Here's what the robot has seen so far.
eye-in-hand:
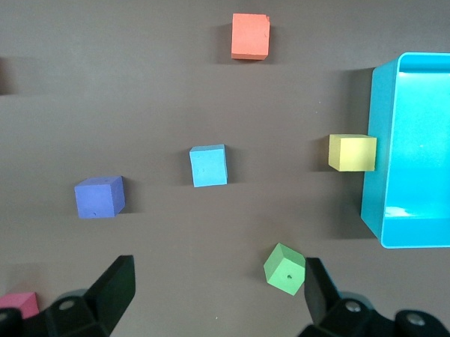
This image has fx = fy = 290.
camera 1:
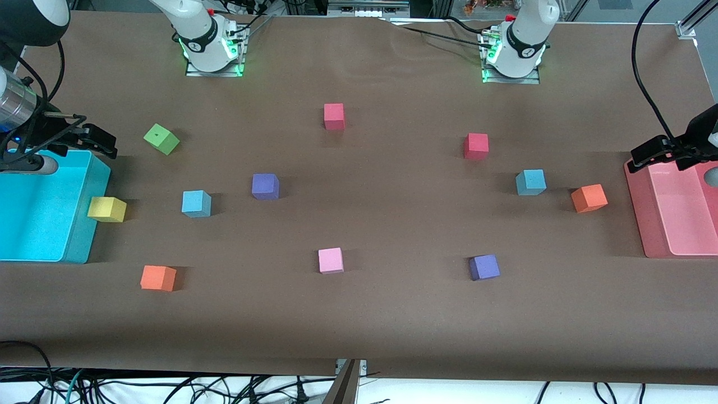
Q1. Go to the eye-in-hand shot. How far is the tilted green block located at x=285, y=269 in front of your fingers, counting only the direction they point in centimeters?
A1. 35.1cm

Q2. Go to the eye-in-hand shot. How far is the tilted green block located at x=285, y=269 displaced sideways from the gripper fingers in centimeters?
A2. right 9.6cm

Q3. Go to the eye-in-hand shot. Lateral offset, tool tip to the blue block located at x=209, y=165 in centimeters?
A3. left 4.1cm

